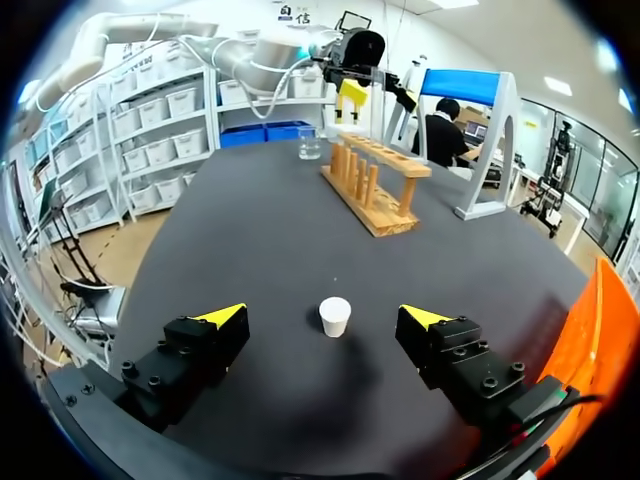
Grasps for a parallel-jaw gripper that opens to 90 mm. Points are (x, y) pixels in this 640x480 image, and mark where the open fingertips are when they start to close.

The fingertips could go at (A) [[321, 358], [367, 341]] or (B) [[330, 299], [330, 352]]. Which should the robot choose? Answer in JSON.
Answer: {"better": "B", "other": "slips"}

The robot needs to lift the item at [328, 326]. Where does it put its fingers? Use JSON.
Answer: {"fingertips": [[305, 321], [362, 325]]}

